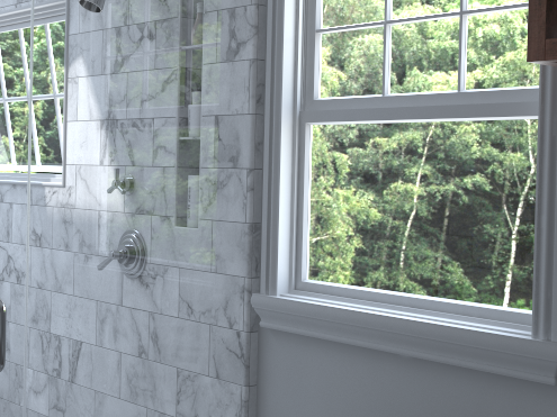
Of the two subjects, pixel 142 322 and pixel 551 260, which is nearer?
pixel 551 260

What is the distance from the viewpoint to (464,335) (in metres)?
2.38

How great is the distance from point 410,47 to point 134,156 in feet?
32.3

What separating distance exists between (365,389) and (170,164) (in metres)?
3.52

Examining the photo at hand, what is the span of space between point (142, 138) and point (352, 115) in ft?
11.4

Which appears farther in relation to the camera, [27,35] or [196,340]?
[27,35]

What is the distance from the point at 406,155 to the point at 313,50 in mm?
12079

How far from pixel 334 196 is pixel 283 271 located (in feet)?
40.0

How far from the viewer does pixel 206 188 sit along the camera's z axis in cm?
598

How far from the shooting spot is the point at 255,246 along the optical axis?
297 centimetres

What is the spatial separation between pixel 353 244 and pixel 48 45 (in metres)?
8.89

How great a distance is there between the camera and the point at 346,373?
107 inches

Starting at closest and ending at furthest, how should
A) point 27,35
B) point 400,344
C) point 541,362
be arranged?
point 541,362, point 400,344, point 27,35

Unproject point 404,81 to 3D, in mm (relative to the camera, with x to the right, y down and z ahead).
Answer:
(1901, -1924, 15135)

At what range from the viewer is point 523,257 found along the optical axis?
1406cm

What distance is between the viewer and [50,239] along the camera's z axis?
581cm

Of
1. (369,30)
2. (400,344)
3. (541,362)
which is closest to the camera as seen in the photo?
(541,362)

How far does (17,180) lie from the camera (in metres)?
6.09

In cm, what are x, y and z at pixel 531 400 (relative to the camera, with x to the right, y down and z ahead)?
(58, 44, 231)

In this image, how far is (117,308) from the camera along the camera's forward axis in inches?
219

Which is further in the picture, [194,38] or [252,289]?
[194,38]

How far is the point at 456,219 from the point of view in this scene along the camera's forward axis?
14456mm

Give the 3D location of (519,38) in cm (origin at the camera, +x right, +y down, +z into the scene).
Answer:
(351, -248, 1468)
